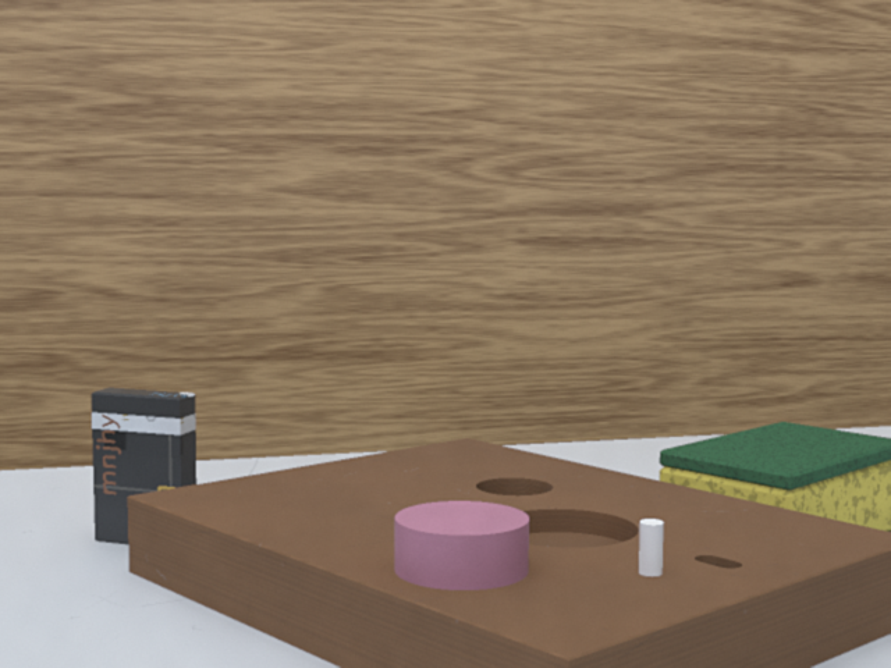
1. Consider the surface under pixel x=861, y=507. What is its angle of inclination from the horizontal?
90°
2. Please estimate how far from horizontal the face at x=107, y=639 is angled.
0°
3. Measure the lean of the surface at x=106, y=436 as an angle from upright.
0°
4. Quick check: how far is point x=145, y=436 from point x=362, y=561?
13.7 centimeters
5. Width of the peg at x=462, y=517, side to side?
3.7 centimeters
